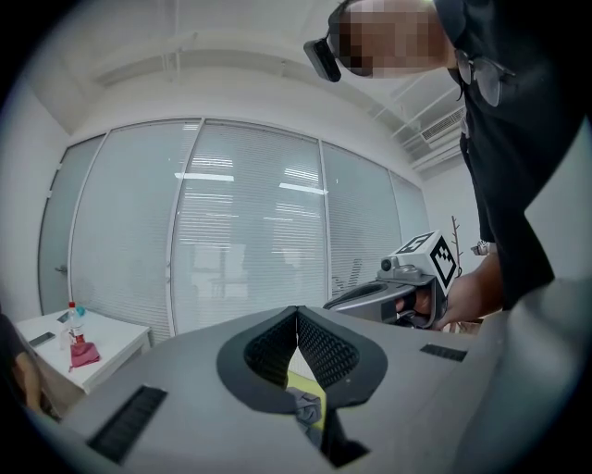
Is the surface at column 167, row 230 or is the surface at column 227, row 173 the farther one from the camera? surface at column 227, row 173
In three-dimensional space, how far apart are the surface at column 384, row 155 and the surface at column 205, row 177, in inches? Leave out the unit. 81.0
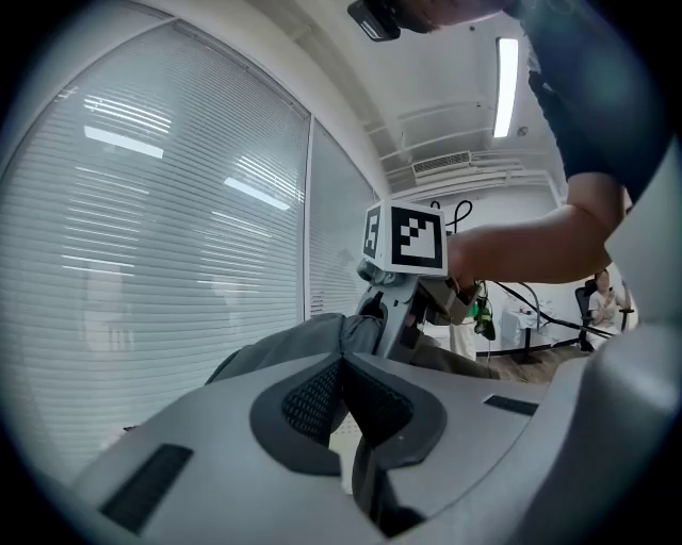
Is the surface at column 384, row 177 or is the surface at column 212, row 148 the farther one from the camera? surface at column 384, row 177
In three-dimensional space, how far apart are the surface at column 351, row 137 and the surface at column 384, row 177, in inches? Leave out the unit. 42.4
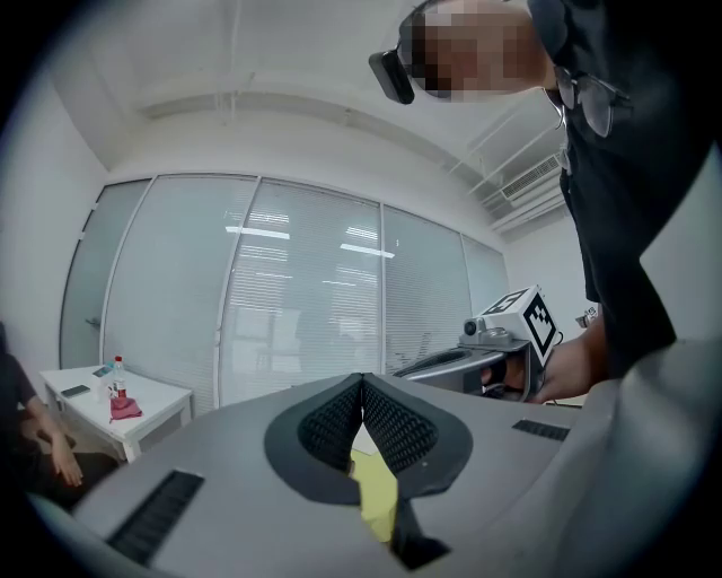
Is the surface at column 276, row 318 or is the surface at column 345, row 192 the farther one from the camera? surface at column 345, row 192
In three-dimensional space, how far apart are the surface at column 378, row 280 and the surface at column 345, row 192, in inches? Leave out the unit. 31.4
